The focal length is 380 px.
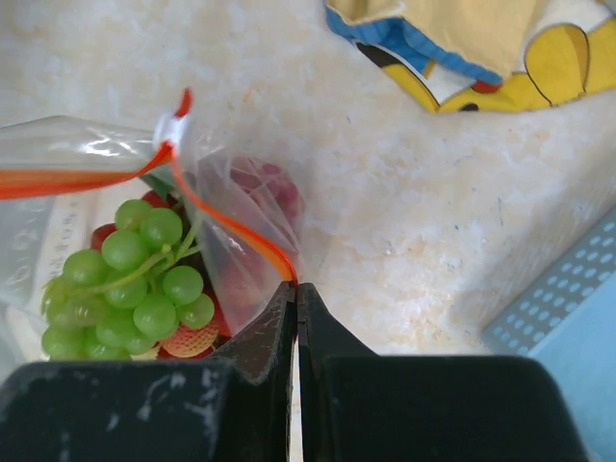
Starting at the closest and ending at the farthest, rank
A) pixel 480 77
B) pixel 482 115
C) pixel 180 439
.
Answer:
pixel 180 439 → pixel 480 77 → pixel 482 115

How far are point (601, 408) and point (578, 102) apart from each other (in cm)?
26.3

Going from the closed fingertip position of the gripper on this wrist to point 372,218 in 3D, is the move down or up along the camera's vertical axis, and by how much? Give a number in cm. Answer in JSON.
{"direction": "up", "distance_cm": 3.4}

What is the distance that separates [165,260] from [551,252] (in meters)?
0.31

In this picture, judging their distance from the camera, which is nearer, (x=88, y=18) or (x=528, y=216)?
(x=528, y=216)

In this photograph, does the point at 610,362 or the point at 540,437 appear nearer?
the point at 540,437

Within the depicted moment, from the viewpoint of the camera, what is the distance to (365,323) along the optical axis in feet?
1.12

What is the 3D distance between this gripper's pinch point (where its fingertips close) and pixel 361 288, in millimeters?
199

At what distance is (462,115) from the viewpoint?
0.32 meters

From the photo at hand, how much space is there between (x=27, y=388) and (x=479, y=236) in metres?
0.34

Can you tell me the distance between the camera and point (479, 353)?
0.34 meters

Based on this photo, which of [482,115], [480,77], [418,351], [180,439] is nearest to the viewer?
[180,439]

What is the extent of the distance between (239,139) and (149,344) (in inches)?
8.30

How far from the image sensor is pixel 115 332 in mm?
170

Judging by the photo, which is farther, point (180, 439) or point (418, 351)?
point (418, 351)

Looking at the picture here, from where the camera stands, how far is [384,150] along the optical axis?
12.87 inches

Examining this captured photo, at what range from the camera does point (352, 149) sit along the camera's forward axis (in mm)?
329

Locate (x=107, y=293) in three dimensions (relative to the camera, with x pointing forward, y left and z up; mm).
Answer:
(166, 89, -26)

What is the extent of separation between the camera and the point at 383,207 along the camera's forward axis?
331 millimetres

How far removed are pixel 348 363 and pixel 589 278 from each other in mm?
297

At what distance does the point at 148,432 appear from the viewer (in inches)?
1.17

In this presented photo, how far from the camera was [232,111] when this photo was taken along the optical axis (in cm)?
33.6

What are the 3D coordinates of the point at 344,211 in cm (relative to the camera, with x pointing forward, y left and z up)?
(33.4, -3.2, 2.0)

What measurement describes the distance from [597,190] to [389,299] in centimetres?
19.7

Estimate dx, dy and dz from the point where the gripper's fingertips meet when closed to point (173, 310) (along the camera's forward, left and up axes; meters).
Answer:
(0.029, 0.060, -0.016)

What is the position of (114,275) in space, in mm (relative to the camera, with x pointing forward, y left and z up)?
(172, 89, -19)

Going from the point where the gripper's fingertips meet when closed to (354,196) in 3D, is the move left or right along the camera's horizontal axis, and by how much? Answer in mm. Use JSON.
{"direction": "right", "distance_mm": 45}
